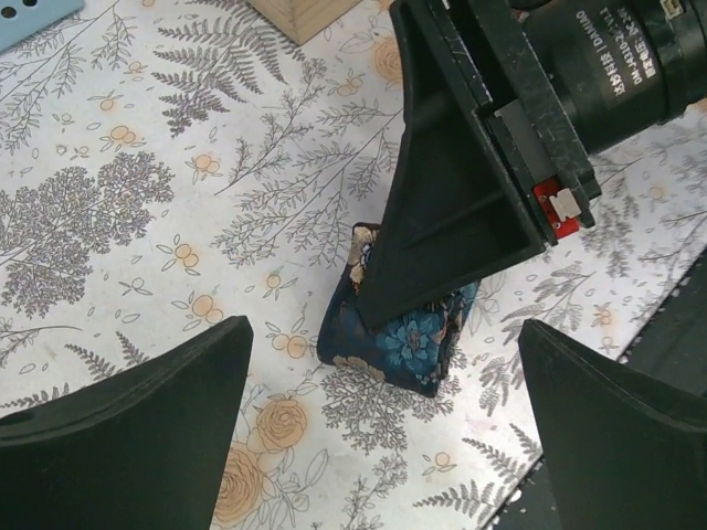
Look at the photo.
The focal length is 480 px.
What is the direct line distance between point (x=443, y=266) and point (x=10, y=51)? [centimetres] I get 34.7 centimetres.
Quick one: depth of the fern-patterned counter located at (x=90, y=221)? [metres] Depth: 0.304 metres.
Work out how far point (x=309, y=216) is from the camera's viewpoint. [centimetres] Approximately 30.0 centimetres.
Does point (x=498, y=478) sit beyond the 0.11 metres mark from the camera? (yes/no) yes
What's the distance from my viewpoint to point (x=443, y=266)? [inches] Close to 7.0 inches.
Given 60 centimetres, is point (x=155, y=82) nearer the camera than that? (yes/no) yes
